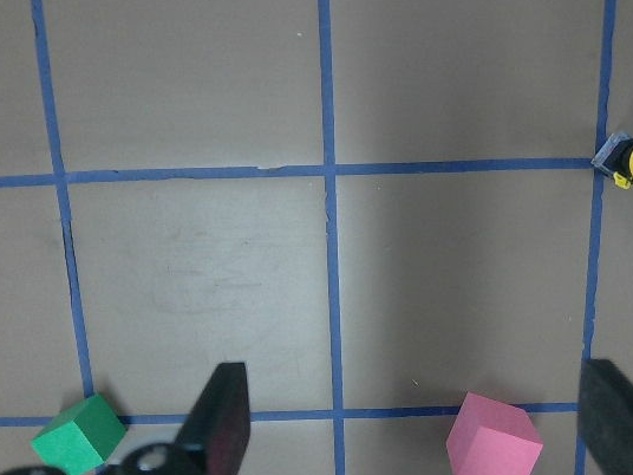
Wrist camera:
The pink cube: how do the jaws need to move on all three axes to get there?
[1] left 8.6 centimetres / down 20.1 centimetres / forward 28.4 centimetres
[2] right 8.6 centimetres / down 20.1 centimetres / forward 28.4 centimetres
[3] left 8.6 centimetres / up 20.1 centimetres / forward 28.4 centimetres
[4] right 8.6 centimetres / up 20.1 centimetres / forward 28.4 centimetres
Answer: 2
